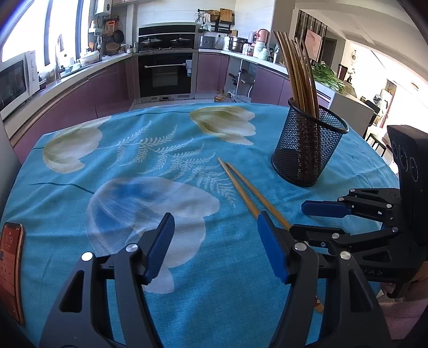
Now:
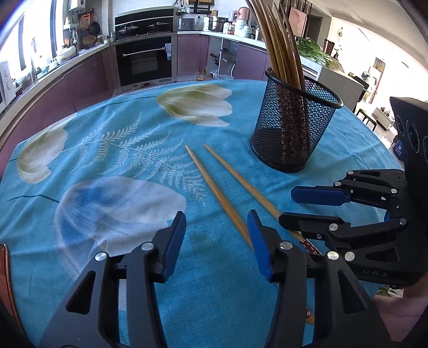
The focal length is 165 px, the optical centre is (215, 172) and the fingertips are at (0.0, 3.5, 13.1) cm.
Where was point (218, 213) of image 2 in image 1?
[245, 214]
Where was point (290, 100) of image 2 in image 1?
[307, 126]
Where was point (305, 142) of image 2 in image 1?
[316, 161]
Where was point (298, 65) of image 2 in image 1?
[314, 95]
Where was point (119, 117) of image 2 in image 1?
[156, 126]
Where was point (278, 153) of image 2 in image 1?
[295, 170]
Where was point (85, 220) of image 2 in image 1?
[123, 211]
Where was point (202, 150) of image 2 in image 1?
[232, 163]
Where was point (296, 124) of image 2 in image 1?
[310, 146]
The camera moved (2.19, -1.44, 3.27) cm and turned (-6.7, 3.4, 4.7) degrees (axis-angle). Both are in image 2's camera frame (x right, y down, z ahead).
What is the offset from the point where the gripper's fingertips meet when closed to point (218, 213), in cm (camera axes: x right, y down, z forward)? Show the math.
Match in image 1: (245, 214)
Lens distortion: small
Without the rotation = (245, 214) rotated by (6.7, -3.4, -4.7) degrees = (237, 192)
Parallax in y = 192 − 213 = -21 px
Pixels from centre = 192 − 172 = 20 px
Depth = (focal length × move down − pixels from centre × move ahead) / parallax = (165 × (-1.44) − 20 × 3.27) / (-21) = (-237.6 − 65.4) / (-21) = -303 / (-21) = 14.4 cm
Right of the camera = (x − centre x) × depth / focal length = (218 − 215) × 14.4 / 165 = 0.3 cm
Down from the camera = (y − centre y) × depth / focal length = (213 − 172) × 14.4 / 165 = 3.6 cm
From the fingertips = (right, down, depth) − fingertips = (0.3, 3.6, 14.4) − (0.0, 3.5, 13.1) = (0.3, 0.1, 1.3) cm
Between the fingers? maybe
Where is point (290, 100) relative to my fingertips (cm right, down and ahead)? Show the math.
Match in image 1: (307, 126)
Lens distortion: too large to triangulate
Depth ≈ 12.4 cm
Right of the camera ≈ 6.6 cm
Down from the camera ≈ -6.4 cm
From the fingertips = (right, down, depth) − fingertips = (6.6, -6.4, 12.4) − (0.0, 3.5, 13.1) = (6.6, -9.9, -0.7) cm
Between the fingers? no
